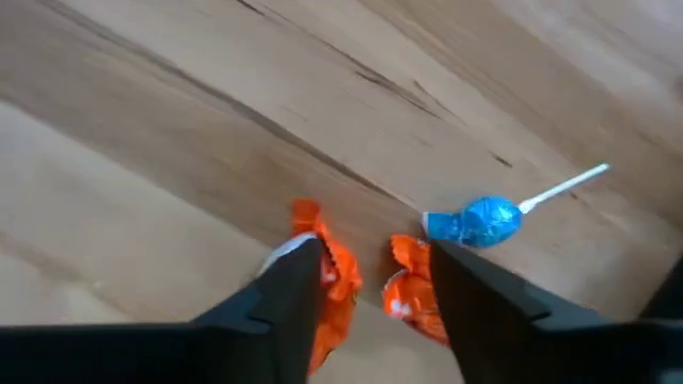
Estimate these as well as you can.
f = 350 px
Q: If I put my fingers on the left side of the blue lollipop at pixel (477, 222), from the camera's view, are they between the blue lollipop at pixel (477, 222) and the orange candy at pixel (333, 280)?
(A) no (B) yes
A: B
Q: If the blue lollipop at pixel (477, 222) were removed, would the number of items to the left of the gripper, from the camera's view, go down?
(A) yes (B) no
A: B
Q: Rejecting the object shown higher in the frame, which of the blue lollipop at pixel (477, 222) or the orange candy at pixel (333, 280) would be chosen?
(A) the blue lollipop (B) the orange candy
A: B
